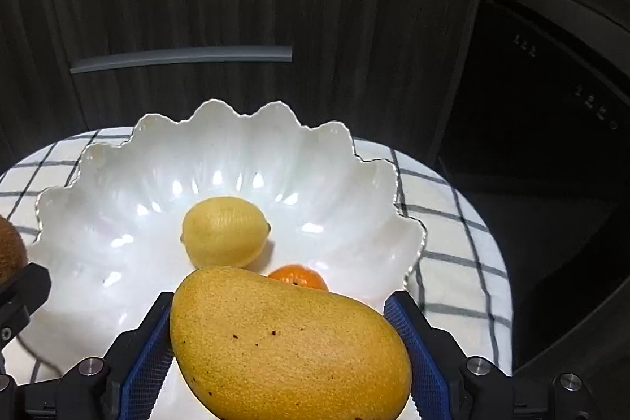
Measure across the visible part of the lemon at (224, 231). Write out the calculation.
True span ≈ 6.3 cm
Opposite edges: (181, 232), (269, 231)
Span in the image = sqrt((269 - 181)^2 + (232 - 231)^2) = 88 px
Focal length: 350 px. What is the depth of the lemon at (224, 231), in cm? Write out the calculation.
Depth = focal length * true span / span in the image = 350 * 6.3 / 88 = 25.1 cm
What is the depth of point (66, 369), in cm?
15.5
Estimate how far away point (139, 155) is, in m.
0.301
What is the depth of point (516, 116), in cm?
50.4
